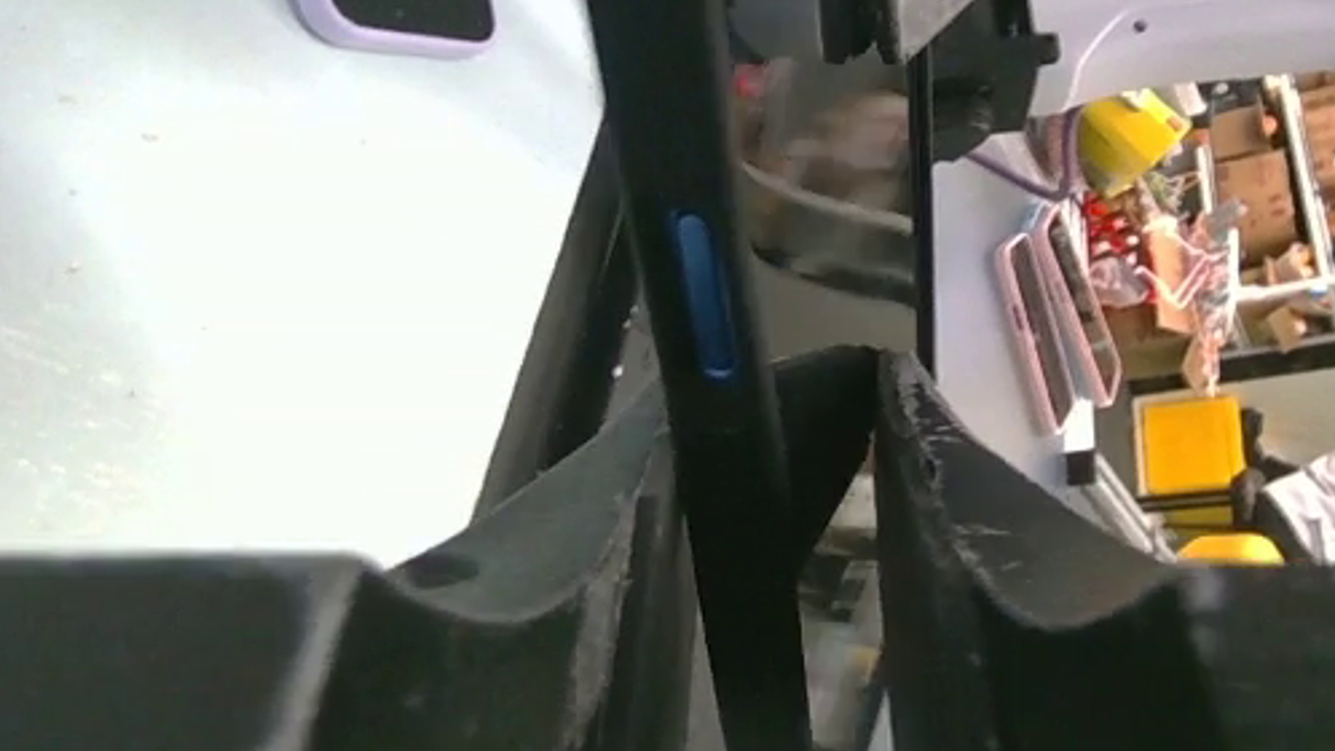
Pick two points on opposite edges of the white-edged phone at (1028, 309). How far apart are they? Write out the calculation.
Real size ≈ 15.2 cm
Edges: (1009, 240), (1060, 426)
Size in the image = √((1060 - 1009)² + (426 - 240)²) = 193 px
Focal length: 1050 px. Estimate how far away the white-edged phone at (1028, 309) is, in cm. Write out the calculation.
Distance from the camera = focal length · real size / size in the image = 1050 · 15.2 / 193 = 82.7 cm
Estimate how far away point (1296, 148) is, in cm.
449.1
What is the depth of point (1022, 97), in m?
0.438
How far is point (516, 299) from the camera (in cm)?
36.2
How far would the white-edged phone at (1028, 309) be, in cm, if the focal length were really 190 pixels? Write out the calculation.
Distance from the camera = focal length · real size / size in the image = 190 · 15.2 / 193 = 15.0 cm
